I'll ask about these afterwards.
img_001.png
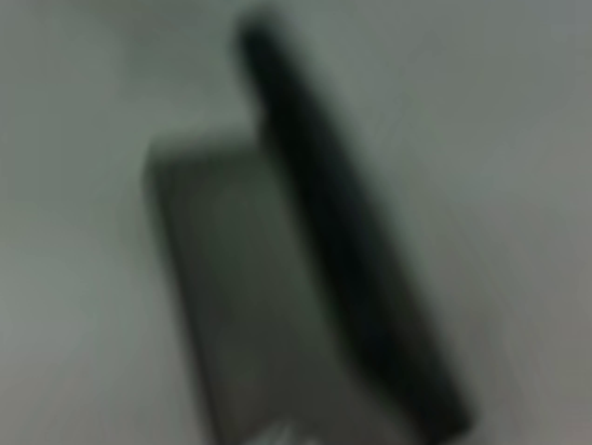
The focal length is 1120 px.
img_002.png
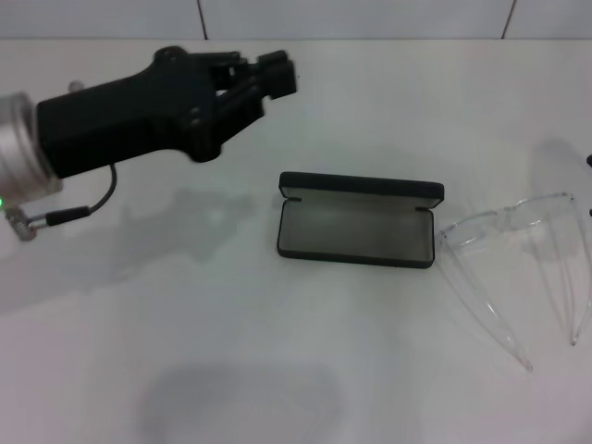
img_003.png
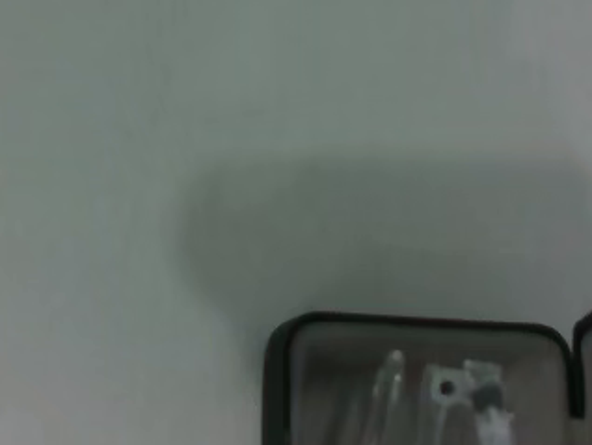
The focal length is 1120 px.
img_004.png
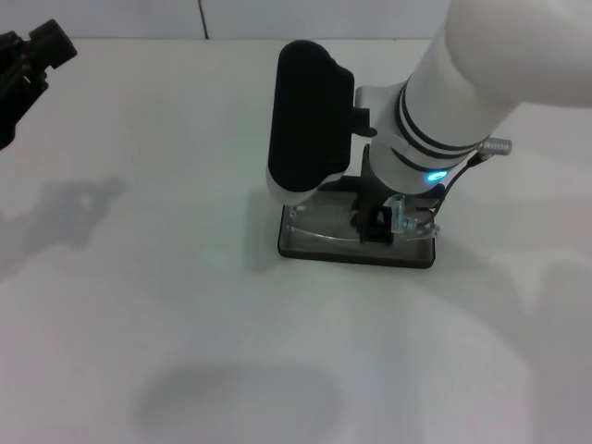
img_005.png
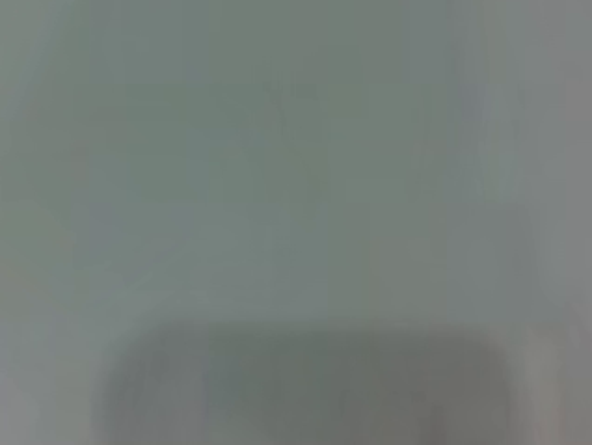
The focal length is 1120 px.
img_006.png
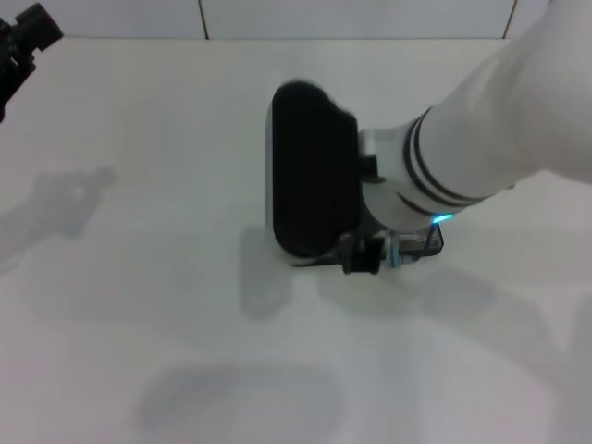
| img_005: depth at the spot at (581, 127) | 0.311m. |
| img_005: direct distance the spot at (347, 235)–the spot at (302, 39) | 0.053m. |
